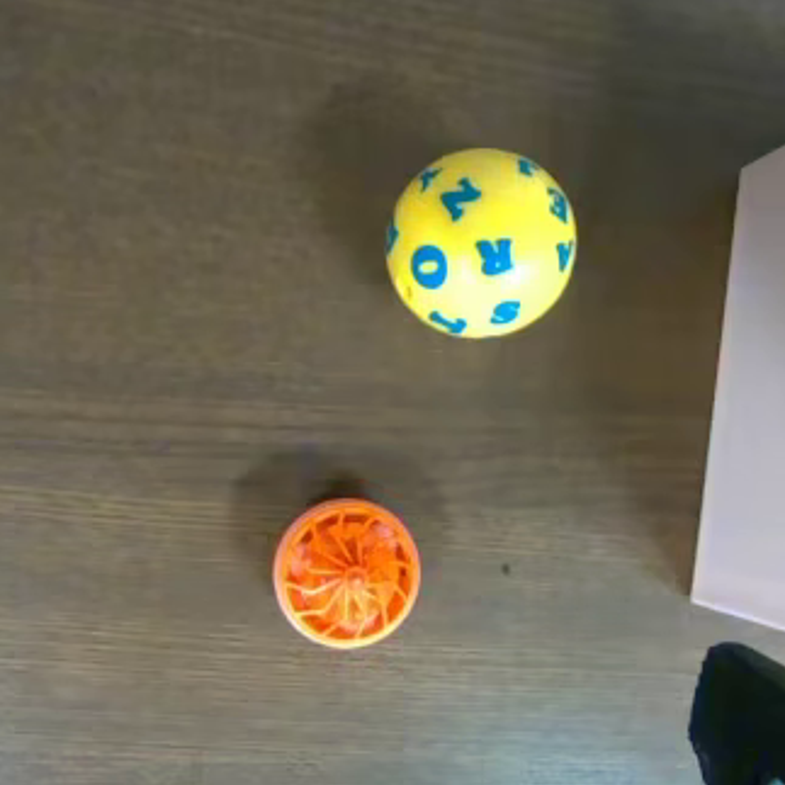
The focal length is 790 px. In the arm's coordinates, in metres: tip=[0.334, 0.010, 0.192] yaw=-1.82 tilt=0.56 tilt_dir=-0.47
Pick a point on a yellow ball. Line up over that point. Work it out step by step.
Yellow ball: at (479, 236)
Going straight down, the gripper lands at: (250, 547)
Offset right in the image ≈ 0.069 m
Offset up in the image ≈ 0.102 m
Image right, in the arm's axes = (cos(yaw), sin(yaw)) = (cos(-1.82), sin(-1.82)) = (-0.247, -0.969)
Image up, in the arm's axes = (-sin(yaw), cos(yaw)) = (0.969, -0.247)
Move = offset right × image right + offset up × image up = 0.069 × (-0.247, -0.969) + 0.102 × (0.969, -0.247) = (0.082, -0.092) m
Target = tip + move = (0.334, 0.010) + (0.082, -0.092) = (0.416, -0.082) m
Distance to move = √(0.082² + (-0.092)²) = 0.123 m
Lined up already (within 0.02 m)? 0.123 ≥ 0.02, so no
